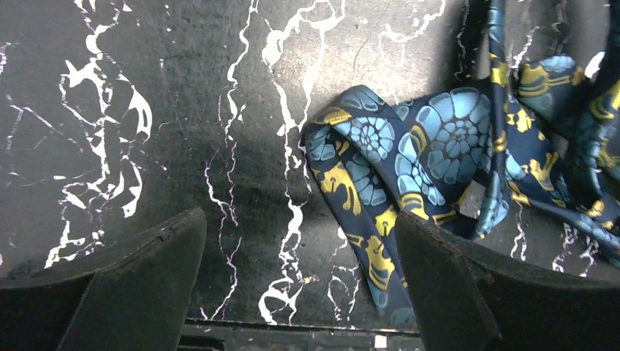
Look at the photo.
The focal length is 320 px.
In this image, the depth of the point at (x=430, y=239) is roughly 108 mm.
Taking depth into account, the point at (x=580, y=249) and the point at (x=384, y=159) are 190 mm apart.
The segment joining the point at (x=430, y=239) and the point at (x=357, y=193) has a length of 97 mm.
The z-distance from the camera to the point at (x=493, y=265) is 80 mm.
